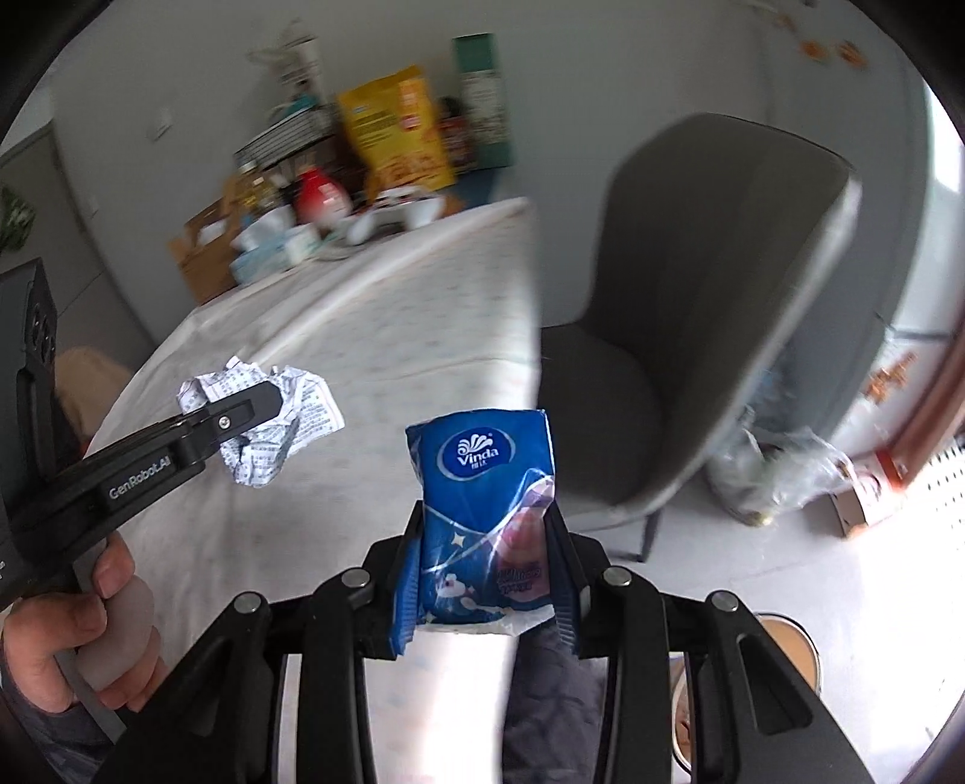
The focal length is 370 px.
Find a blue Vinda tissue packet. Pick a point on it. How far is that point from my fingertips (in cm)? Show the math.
Where the fingertips would meet: pixel (485, 515), depth ≈ 12.9 cm
Blue Vinda tissue packet: pixel (484, 467), depth ≈ 10.7 cm
Forward = object depth - fingertip depth = 10.7 - 12.9 = -2.2 cm
Right of the fingertips ≈ -0.1 cm
Down from the fingertips ≈ -2.1 cm
Distance = √(forward² + right² + down²) = √((-2.2)² + (-0.1)² + (-2.1)²) = 3.0 cm
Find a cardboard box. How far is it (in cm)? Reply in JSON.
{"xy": [205, 265], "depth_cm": 52.5}
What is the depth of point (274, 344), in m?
0.339
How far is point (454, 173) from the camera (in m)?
0.669
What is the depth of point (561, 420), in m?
0.581
